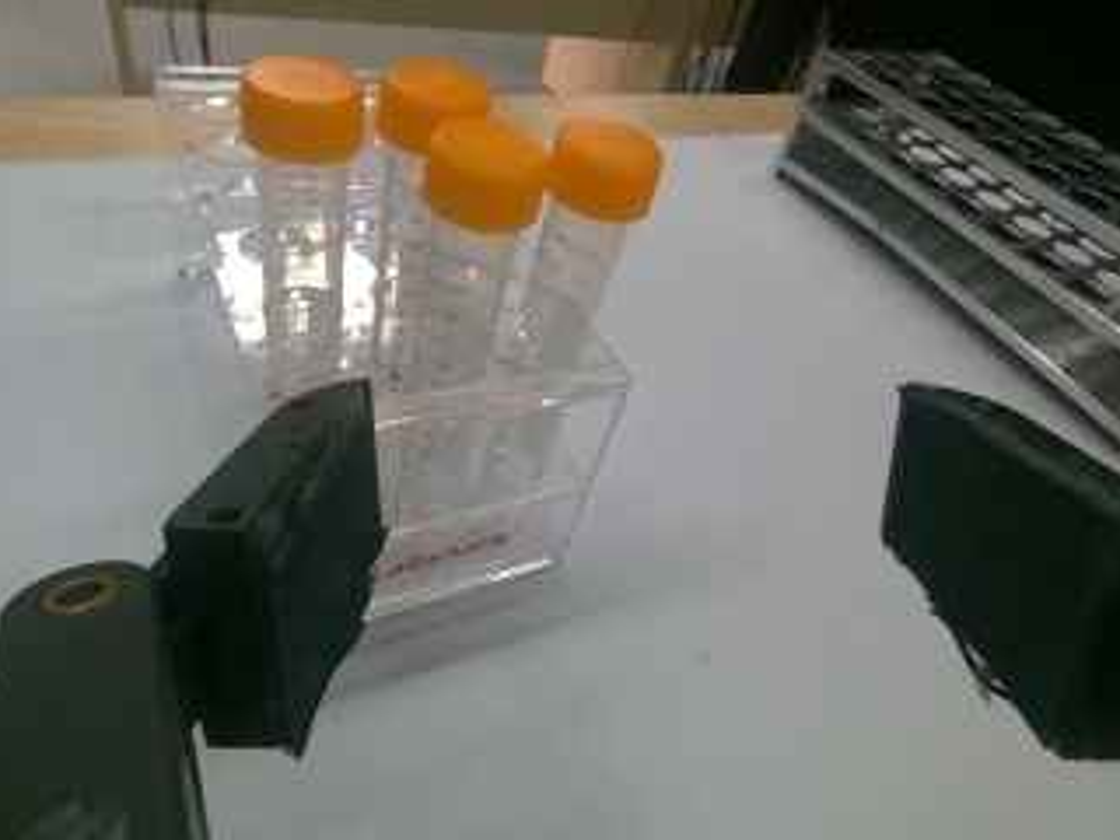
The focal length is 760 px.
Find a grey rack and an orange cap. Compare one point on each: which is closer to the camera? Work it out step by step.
Grey rack: pixel (1023, 215), depth ≈ 35.5 cm
Orange cap: pixel (302, 92), depth ≈ 12.7 cm
Comparison: 12.7 < 35.5
Closer: orange cap
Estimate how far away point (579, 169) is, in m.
0.135
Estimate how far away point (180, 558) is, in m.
0.067
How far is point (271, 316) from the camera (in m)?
0.156
